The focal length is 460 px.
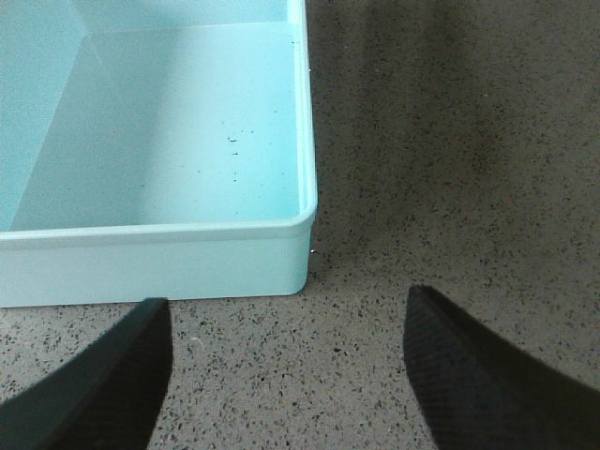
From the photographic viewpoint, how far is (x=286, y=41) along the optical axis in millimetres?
452

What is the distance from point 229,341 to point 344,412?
81 mm

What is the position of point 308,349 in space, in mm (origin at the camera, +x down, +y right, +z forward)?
(89, 5, 282)

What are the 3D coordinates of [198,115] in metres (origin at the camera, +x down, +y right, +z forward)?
(-0.077, -0.089, 0.400)

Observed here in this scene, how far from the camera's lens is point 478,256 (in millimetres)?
311

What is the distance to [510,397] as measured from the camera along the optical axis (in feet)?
0.230

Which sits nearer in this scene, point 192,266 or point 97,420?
point 97,420

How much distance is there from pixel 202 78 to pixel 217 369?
267 millimetres

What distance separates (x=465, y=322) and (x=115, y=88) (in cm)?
41.2

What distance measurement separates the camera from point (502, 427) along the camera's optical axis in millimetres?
72

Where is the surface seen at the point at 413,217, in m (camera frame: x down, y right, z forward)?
(0.009, 0.082, 0.332)

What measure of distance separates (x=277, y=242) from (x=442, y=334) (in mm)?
140

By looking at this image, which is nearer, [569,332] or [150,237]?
[150,237]

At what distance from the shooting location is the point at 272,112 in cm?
39.7

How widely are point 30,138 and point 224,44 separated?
194 mm

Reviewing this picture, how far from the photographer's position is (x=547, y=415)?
65 millimetres

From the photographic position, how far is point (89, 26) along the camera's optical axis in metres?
0.473

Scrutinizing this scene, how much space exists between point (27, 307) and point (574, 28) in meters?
0.516

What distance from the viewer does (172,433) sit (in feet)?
0.851

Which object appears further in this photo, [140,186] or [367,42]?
[367,42]

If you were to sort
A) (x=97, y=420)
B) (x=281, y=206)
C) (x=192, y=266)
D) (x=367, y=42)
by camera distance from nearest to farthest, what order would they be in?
(x=97, y=420)
(x=192, y=266)
(x=281, y=206)
(x=367, y=42)

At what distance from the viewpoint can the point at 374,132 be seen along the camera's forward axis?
14.97 inches

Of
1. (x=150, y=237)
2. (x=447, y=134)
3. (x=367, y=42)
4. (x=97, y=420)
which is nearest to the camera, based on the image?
(x=97, y=420)
